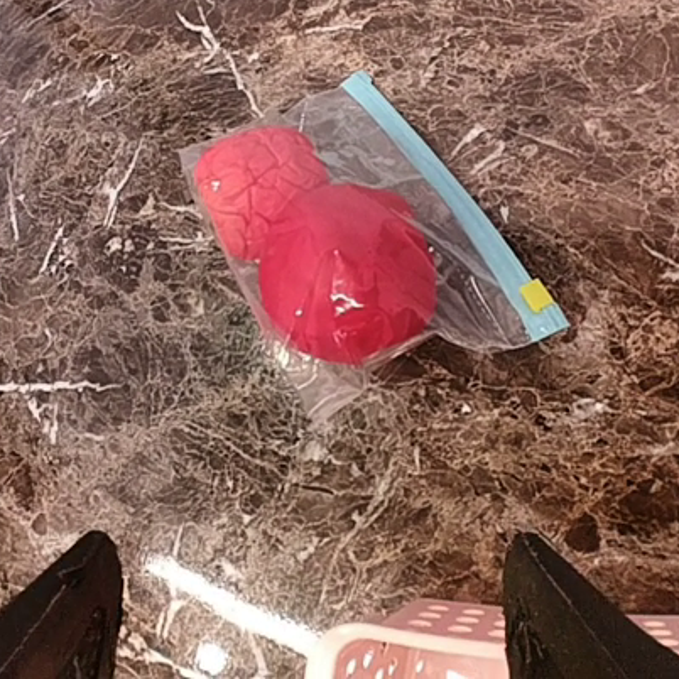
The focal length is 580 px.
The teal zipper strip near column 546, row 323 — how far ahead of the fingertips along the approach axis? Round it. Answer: 13 centimetres.
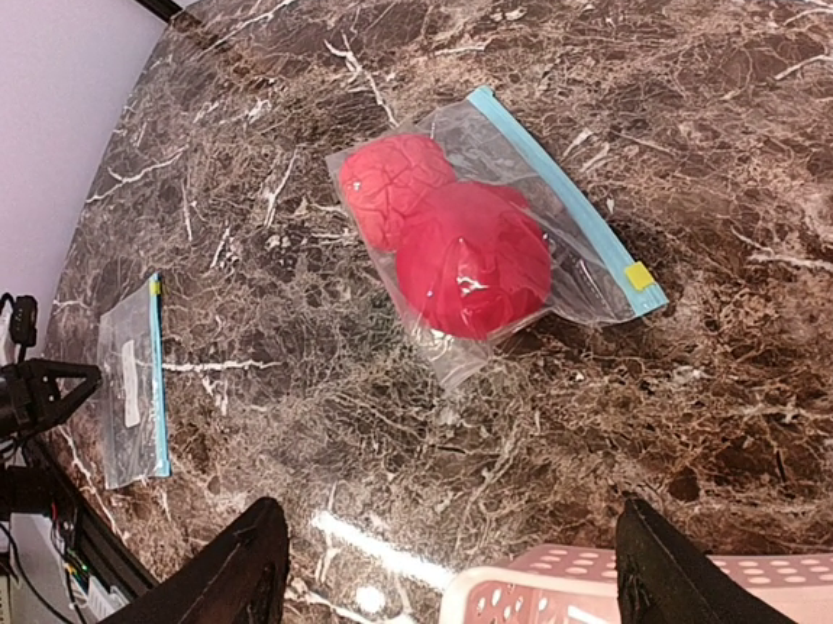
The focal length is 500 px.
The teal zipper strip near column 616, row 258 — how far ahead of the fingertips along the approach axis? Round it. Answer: 15 centimetres.
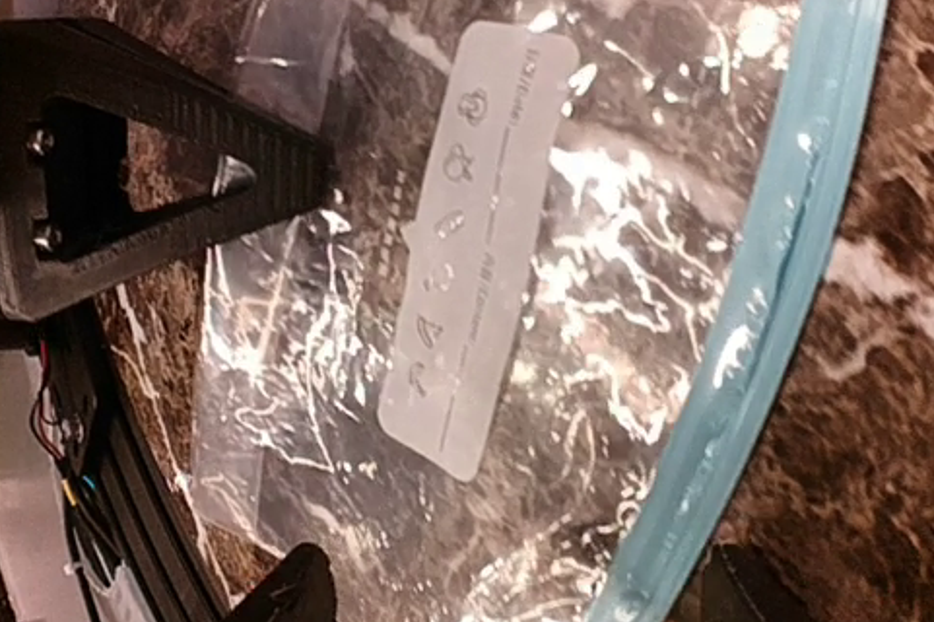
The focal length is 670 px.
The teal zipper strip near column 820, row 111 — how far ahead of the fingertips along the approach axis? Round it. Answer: 3 centimetres.
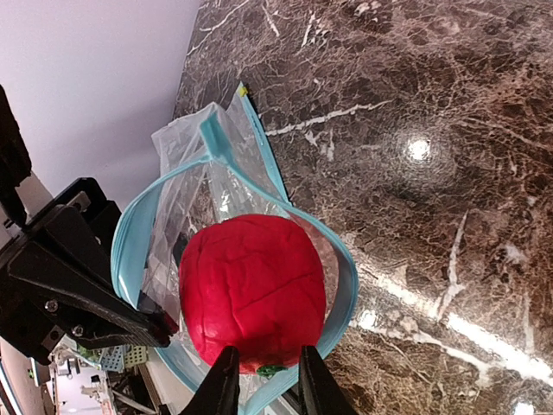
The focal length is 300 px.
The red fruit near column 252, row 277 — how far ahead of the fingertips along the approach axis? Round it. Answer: 2 centimetres.
